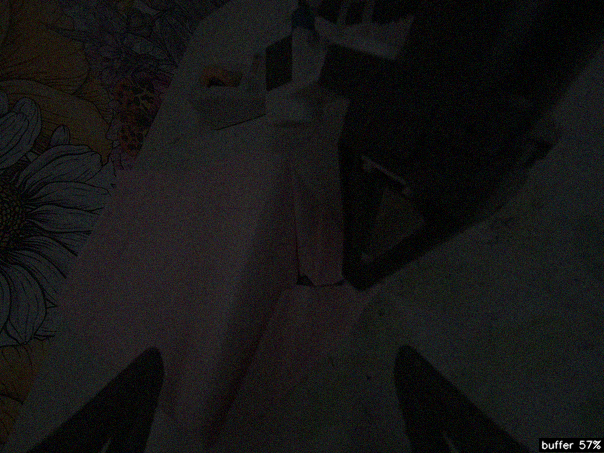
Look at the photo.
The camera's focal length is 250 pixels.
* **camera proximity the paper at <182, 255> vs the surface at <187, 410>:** The surface at <187, 410>
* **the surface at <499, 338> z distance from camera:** 0.138 m
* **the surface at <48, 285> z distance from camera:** 0.374 m
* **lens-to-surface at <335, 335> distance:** 0.168 m
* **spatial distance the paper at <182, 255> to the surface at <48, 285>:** 0.411 m
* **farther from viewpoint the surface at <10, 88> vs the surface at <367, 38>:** The surface at <10, 88>
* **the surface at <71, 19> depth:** 0.385 m
